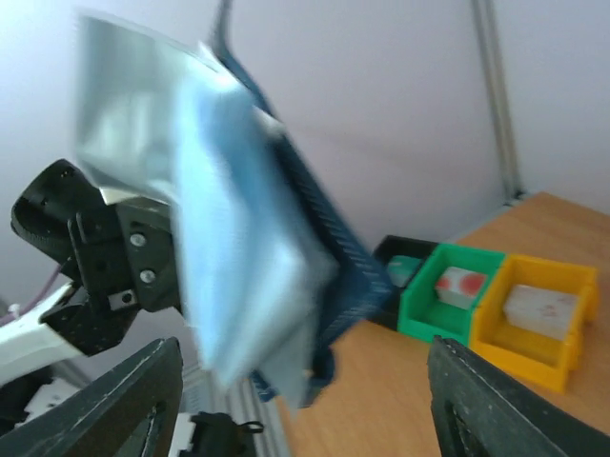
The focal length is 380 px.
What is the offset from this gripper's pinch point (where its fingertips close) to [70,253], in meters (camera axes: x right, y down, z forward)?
(-0.175, -0.013, 0.183)

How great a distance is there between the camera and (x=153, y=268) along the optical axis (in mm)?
214

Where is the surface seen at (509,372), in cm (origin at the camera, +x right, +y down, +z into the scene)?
(28.5, 20.2, 51.0)

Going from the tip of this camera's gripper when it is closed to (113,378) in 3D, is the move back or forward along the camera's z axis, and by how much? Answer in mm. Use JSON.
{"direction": "back", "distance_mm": 26}

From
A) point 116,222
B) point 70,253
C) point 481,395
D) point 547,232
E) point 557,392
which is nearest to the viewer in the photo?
point 481,395

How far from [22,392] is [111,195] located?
1.183 feet

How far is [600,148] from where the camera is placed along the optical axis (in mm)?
634

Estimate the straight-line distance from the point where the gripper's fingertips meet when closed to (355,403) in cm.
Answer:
56.4

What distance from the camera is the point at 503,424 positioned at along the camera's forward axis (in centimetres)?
6.3

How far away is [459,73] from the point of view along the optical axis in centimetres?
73.6

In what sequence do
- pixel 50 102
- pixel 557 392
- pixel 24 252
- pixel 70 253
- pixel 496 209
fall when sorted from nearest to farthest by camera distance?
pixel 70 253 → pixel 557 392 → pixel 50 102 → pixel 24 252 → pixel 496 209

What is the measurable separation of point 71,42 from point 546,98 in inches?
31.34

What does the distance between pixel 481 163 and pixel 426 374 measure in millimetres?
494

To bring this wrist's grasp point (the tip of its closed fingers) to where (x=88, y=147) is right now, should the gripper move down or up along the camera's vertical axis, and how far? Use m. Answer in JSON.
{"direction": "up", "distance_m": 0.068}

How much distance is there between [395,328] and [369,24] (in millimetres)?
535

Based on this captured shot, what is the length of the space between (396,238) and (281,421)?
1.335 feet

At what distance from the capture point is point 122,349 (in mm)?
762

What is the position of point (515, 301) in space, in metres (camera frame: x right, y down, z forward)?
(0.327, 0.116, 0.572)

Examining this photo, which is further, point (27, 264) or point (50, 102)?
point (27, 264)

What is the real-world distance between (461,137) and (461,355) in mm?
806

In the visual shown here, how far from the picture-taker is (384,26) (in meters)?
0.662

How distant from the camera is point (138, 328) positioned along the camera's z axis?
756 mm

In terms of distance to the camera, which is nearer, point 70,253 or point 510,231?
point 70,253

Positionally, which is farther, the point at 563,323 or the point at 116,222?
the point at 563,323

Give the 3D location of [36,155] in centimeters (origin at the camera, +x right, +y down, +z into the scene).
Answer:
(-40.9, -10.8, 57.1)

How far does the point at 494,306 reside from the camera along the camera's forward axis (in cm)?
56.4

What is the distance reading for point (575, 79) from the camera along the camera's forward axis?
0.614 m
